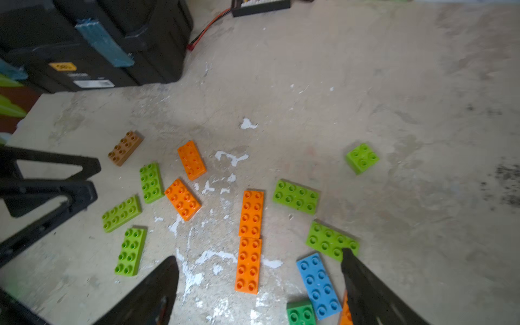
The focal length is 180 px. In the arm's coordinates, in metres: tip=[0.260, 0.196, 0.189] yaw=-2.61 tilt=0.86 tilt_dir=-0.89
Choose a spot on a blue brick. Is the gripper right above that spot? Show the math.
Blue brick: pixel (320, 291)
Spot straight below the gripper: (281, 250)
Gap right in the picture ≈ 0.047 m
Gap up in the picture ≈ -0.044 m
Picture right, in the arm's axes = (cos(yaw), sin(yaw)) = (cos(-2.61), sin(-2.61)) = (-0.862, -0.507)
Picture up, in the arm's axes = (-sin(yaw), cos(yaw)) = (0.507, -0.862)
Move = gap right × picture right + gap up × picture up = 0.047 × (-0.862, -0.507) + (-0.044) × (0.507, -0.862) = (-0.063, 0.014) m
Goal = tip + move = (0.260, 0.196) + (-0.063, 0.014) = (0.197, 0.210) m
Distance to move = √((-0.063)² + 0.014²) = 0.065 m
Lined up (within 0.02 m)? 0.065 ≥ 0.02, so no
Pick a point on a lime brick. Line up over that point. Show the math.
Lime brick: pixel (123, 212)
Spot straight below the gripper: (281, 250)
Gap right in the picture ≈ -0.265 m
Gap up in the picture ≈ 0.051 m
Picture right, in the arm's axes = (cos(yaw), sin(yaw)) = (cos(-2.61), sin(-2.61)) = (-0.862, -0.507)
Picture up, in the arm's axes = (-sin(yaw), cos(yaw)) = (0.507, -0.862)
Move = gap right × picture right + gap up × picture up = -0.265 × (-0.862, -0.507) + 0.051 × (0.507, -0.862) = (0.254, 0.090) m
Goal = tip + move = (0.260, 0.196) + (0.254, 0.090) = (0.514, 0.286) m
Distance to move = √(0.254² + 0.090²) = 0.269 m
Lined up to begin with (within 0.02 m)? 0.269 ≥ 0.02, so no
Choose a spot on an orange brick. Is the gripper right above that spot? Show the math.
Orange brick: pixel (183, 200)
Spot straight below the gripper: (281, 250)
Gap right in the picture ≈ -0.157 m
Gap up in the picture ≈ 0.068 m
Picture right, in the arm's axes = (cos(yaw), sin(yaw)) = (cos(-2.61), sin(-2.61)) = (-0.862, -0.507)
Picture up, in the arm's axes = (-sin(yaw), cos(yaw)) = (0.507, -0.862)
Move = gap right × picture right + gap up × picture up = -0.157 × (-0.862, -0.507) + 0.068 × (0.507, -0.862) = (0.170, 0.021) m
Goal = tip + move = (0.260, 0.196) + (0.170, 0.021) = (0.430, 0.217) m
Distance to move = √(0.170² + 0.021²) = 0.171 m
Lined up (within 0.02 m)? 0.171 ≥ 0.02, so no
